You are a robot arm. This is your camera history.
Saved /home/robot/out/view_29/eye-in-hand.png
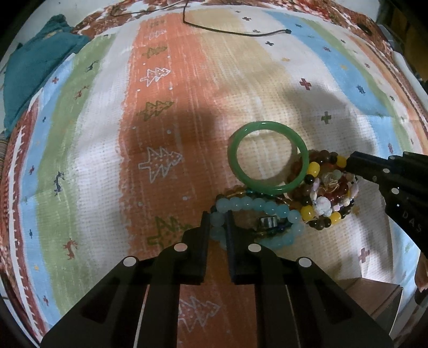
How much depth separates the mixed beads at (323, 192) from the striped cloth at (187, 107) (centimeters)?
2.6
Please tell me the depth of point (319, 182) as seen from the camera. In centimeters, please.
13.3
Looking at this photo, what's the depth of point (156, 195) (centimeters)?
13.3
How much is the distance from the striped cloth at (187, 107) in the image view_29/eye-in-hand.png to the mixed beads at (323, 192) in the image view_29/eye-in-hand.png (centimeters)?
15.9
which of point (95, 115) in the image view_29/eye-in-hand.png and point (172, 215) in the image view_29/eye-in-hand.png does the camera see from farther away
point (95, 115) in the image view_29/eye-in-hand.png
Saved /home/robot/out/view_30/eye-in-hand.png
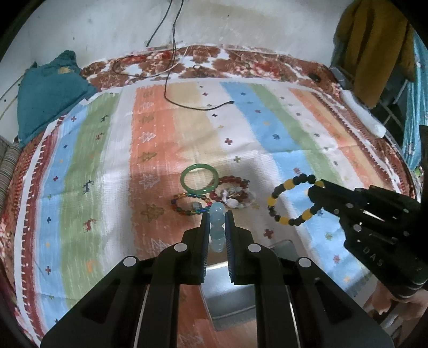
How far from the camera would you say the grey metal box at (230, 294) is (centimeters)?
20.8
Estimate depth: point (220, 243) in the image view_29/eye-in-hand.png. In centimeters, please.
11.7
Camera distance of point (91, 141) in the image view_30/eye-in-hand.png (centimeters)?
33.4
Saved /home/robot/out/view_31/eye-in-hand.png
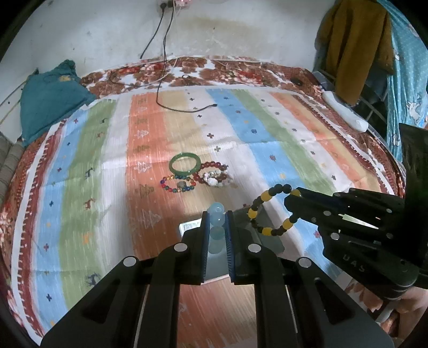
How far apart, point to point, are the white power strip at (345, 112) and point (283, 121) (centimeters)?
61.1
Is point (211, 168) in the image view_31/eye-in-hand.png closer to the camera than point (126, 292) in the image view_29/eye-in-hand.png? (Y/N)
N
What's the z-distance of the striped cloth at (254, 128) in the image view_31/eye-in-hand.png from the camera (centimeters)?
49.9
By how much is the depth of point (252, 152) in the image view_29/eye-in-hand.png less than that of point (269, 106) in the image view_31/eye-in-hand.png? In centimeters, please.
49.3
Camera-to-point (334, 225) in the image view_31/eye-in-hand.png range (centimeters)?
9.6
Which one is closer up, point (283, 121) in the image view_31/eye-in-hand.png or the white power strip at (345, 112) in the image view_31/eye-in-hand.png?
point (283, 121) in the image view_31/eye-in-hand.png
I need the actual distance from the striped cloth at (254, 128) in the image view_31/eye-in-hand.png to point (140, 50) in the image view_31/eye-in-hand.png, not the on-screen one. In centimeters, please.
81.9
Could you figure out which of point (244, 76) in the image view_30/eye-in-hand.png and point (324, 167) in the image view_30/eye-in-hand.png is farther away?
point (244, 76) in the image view_30/eye-in-hand.png
